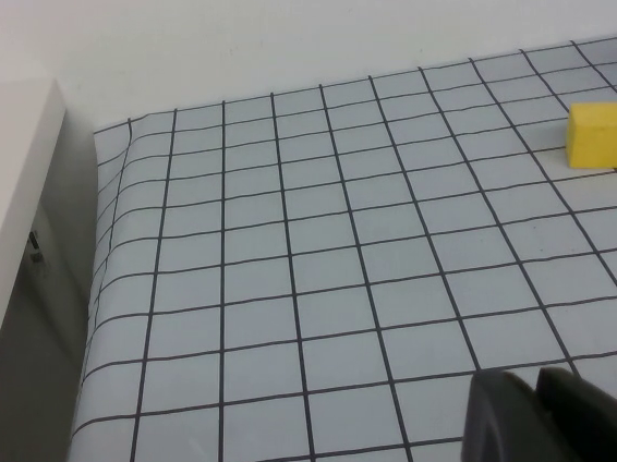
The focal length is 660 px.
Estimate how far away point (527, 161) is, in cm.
57.7
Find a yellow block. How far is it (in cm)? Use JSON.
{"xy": [592, 134], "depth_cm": 53.4}
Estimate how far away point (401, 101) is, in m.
0.697
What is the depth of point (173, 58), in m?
0.728
